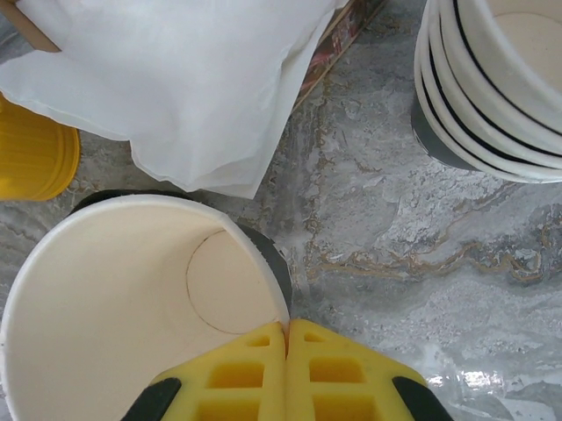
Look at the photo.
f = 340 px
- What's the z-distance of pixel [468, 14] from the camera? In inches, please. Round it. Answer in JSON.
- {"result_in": 3}
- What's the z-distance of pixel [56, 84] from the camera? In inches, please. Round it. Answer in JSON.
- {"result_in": 8}
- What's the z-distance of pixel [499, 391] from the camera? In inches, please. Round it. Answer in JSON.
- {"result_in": 9}
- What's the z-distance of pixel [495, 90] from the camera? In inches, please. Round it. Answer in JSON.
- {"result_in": 3}
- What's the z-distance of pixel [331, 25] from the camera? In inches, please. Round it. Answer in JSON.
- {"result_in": 7}
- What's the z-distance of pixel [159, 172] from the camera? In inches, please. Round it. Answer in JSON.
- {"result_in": 8}
